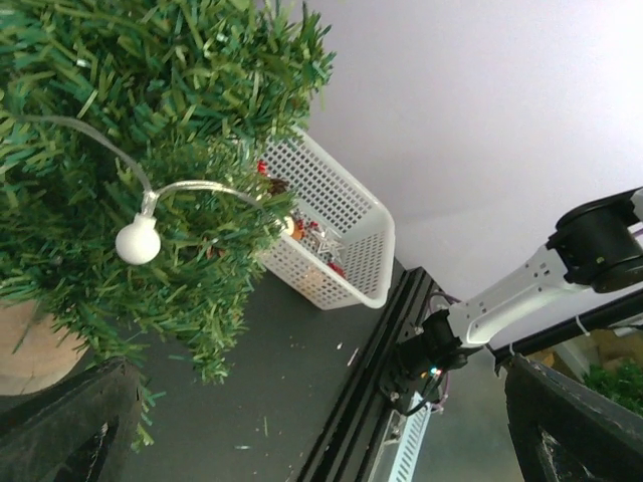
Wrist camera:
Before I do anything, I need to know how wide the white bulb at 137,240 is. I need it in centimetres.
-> 1.6 centimetres
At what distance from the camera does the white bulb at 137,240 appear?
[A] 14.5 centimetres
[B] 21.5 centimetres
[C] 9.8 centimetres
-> [A] 14.5 centimetres
